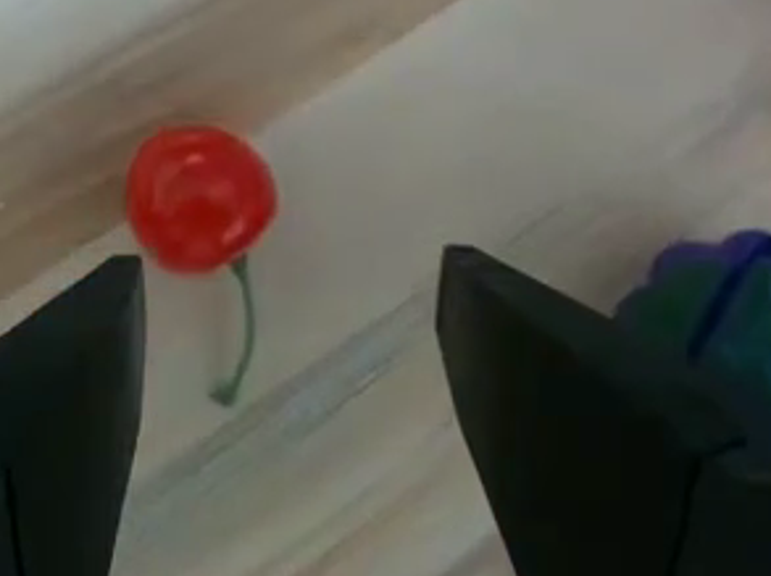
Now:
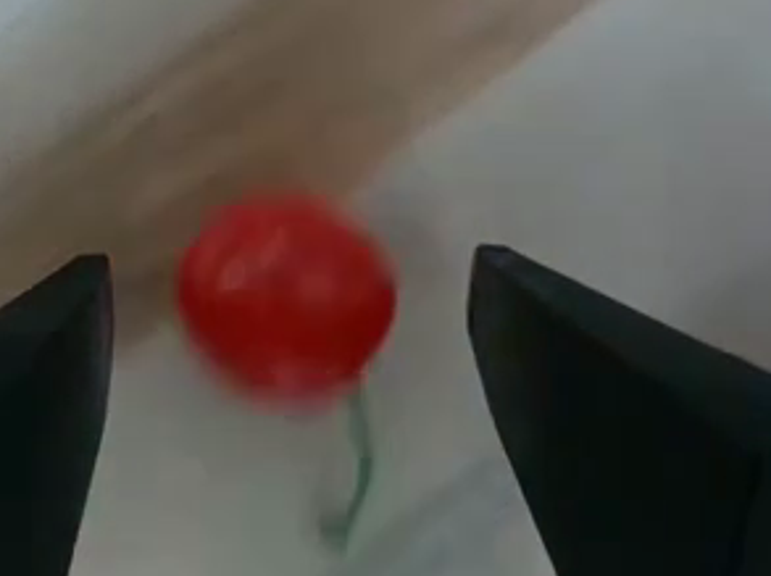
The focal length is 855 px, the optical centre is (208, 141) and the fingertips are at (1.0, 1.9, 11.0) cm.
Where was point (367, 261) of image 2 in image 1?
[260, 180]
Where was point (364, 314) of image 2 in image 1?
[255, 216]
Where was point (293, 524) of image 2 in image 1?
[193, 386]
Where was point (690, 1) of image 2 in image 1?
[494, 26]
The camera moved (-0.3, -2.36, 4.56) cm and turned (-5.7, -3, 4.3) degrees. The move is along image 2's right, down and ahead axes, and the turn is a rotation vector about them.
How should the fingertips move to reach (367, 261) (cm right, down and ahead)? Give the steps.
In image 1: (260, 180)
Lens distortion: small
Corrected for the turn = (260, 180) rotated by (5.7, 3, -4.3) degrees = (305, 89)
Parallax in y = 89 - 261 = -172 px
Pixels from centre = 89 - 141 = -52 px
Depth = (focal length × move down - pixels from centre × move ahead) / parallax = (855 × (-2.36) - (-52) × 4.56) / (-172) = (-2017.8 - (-237.12)) / (-172) = -1780.68 / (-172) = 10.4 cm
Right of the camera = (x - centre x) × depth / focal length = (367 - 208) × 10.4 / 855 = 1.9 cm
Down from the camera = (y - centre y) × depth / focal length = (261 - 141) × 10.4 / 855 = 1.5 cm
From the fingertips = (right, down, depth) - fingertips = (1.9, 1.5, 10.4) - (1.0, 1.9, 11.0) = (0.9, -0.4, -0.6) cm
If I closed now, would that point be between the fingertips? yes
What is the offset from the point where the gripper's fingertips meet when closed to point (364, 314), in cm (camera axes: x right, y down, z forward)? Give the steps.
In image 1: (255, 216)
Lens distortion: small
Corrected for the turn = (255, 216) rotated by (5.7, 3, -4.3) degrees = (302, 126)
Parallax in y = 126 - 314 = -188 px
Pixels from centre = 126 - 141 = -15 px
Depth = (focal length × move down - pixels from centre × move ahead) / parallax = (855 × (-2.36) - (-15) × 4.56) / (-188) = (-2017.8 - (-68.4)) / (-188) = -1949.4 / (-188) = 10.4 cm
Right of the camera = (x - centre x) × depth / focal length = (364 - 208) × 10.4 / 855 = 1.9 cm
Down from the camera = (y - centre y) × depth / focal length = (314 - 141) × 10.4 / 855 = 2.1 cm
From the fingertips = (right, down, depth) - fingertips = (1.9, 2.1, 10.4) - (1.0, 1.9, 11.0) = (0.9, 0.2, -0.6) cm
If I closed now, would that point be between the fingertips? yes
